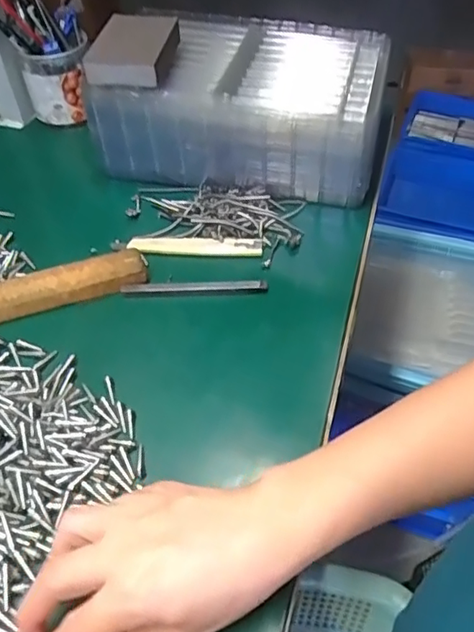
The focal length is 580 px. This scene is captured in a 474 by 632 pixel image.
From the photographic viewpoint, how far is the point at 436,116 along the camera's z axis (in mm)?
1655

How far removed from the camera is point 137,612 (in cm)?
28.3

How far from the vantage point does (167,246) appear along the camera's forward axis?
0.52m

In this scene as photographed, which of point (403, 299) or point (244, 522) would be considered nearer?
point (244, 522)

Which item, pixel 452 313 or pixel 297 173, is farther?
pixel 452 313

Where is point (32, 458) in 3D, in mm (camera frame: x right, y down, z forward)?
(-134, 93, 388)

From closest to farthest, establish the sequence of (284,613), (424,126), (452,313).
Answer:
(284,613) → (452,313) → (424,126)

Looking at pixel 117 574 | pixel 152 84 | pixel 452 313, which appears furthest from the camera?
pixel 452 313

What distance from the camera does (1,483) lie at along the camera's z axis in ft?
1.24

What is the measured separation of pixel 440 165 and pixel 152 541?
1425 millimetres

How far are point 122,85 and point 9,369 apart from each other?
26.8cm

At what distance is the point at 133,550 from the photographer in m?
0.29

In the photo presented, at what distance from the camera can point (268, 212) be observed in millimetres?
551

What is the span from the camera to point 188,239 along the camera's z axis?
52.9 centimetres

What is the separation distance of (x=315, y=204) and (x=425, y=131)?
129.6 centimetres

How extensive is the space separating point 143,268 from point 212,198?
10.9 cm

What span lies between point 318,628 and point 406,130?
5.206 ft

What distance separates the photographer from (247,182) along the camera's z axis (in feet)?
1.86

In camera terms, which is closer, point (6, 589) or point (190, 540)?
point (190, 540)

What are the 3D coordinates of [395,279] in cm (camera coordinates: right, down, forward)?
(24.2, -5.7, 87.4)

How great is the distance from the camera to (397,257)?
908 mm

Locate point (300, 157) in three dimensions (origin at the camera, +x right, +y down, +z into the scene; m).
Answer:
(0.059, -0.148, 0.527)
